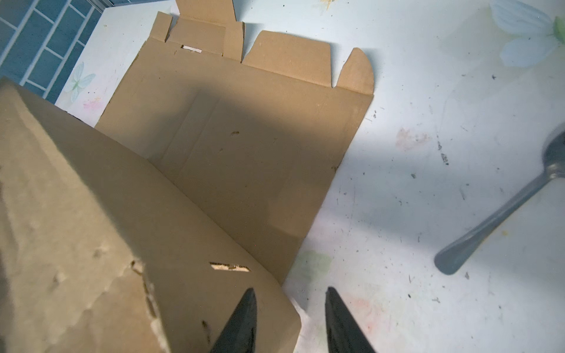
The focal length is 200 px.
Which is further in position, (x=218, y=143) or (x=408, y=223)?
(x=218, y=143)

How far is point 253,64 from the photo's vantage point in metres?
0.305

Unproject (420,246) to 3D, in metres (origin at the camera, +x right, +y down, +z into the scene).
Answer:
(0.125, 0.054, 0.187)

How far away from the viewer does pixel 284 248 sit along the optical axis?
0.227m

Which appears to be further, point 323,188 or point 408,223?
point 323,188

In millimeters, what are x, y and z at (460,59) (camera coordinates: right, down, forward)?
(188, -128, 217)

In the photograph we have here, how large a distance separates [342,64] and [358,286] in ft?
0.822

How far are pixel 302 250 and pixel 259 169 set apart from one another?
0.110m

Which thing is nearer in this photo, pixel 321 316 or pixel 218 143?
pixel 321 316

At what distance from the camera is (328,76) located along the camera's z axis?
10.26 inches

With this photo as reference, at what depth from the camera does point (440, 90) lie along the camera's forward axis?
0.706 ft

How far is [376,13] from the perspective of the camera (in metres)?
0.265

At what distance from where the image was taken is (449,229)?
18.3 cm

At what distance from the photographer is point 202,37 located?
1.201ft

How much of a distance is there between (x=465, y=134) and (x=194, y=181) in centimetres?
32.9

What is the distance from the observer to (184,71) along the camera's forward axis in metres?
0.360

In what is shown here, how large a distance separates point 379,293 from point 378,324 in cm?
2.5

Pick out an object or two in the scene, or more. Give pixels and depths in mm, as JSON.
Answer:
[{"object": "spoon", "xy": [497, 215], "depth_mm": 175}]
